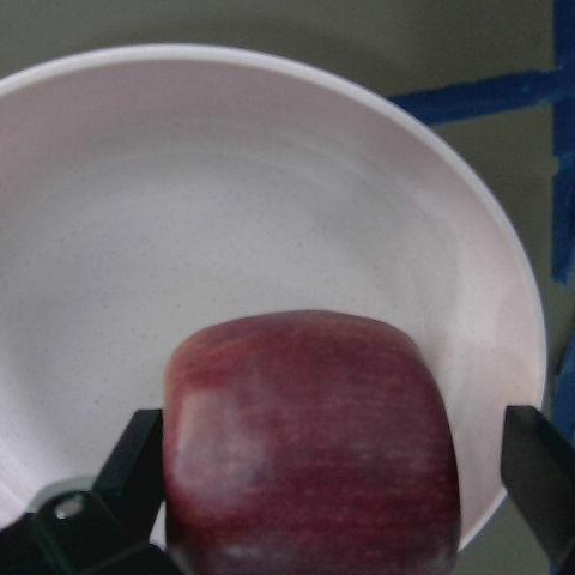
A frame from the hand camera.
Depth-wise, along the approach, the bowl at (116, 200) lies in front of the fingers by 7 mm.
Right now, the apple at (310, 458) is 45 mm from the gripper tips.
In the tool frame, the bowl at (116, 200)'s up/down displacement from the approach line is 62 mm up.
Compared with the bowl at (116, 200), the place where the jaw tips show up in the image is lower.
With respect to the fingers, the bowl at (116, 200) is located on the left.
